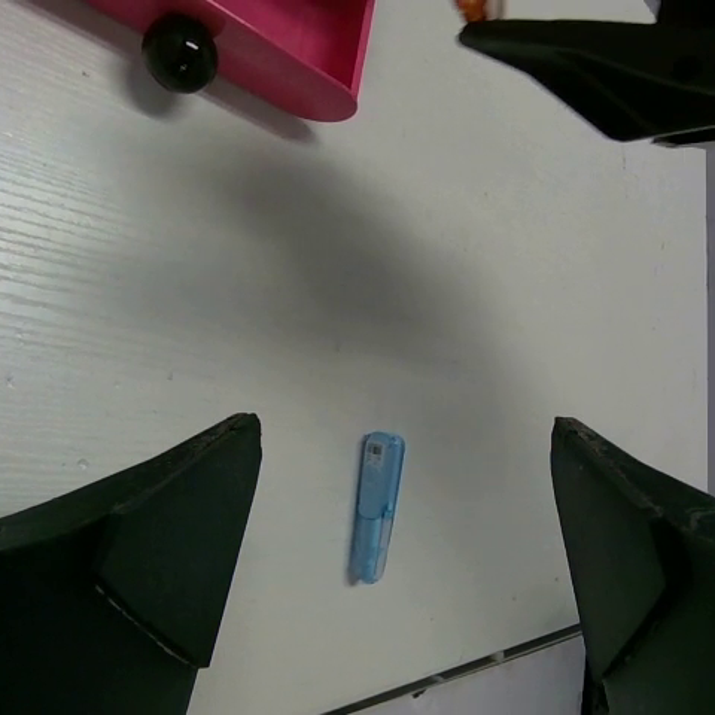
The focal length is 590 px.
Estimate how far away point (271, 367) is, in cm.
30.3
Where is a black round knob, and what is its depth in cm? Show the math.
Pixel: (178, 40)
Endpoints: (149, 69), (211, 38)
Span in pixels = √((211 − 149)² + (69 − 38)²) = 69 px
Actual span ≈ 2.9 cm
Depth = focal length × actual span / span in pixels = 590 × 2.9 / 69 = 24.8 cm
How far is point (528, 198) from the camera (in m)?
0.490
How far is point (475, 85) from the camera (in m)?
0.443
